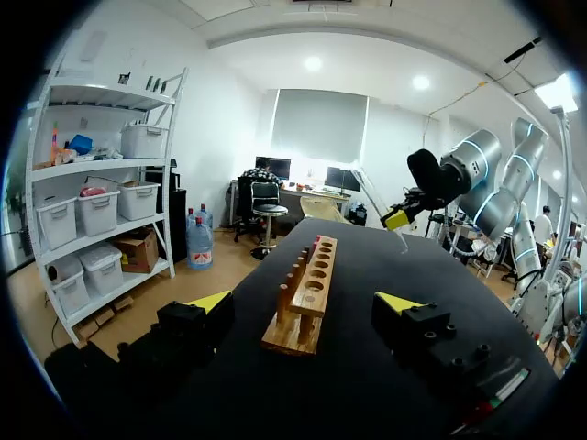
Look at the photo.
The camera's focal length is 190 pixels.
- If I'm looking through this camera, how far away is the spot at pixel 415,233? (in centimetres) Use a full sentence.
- Along the camera's viewing axis, the spot at pixel 415,233 is 293.6 cm out.
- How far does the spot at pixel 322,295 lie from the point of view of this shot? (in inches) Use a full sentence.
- Measured from the camera, the spot at pixel 322,295 is 8.0 in away.
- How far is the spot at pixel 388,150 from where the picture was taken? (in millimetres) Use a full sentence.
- The depth of the spot at pixel 388,150 is 2650 mm.
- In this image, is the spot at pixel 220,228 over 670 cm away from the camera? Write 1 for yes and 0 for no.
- 0
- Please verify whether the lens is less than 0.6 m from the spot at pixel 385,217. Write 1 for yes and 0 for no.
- 1
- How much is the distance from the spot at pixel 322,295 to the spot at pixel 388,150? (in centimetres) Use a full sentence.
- In the real scene, the spot at pixel 322,295 and the spot at pixel 388,150 are separated by 303.3 cm, point to point.
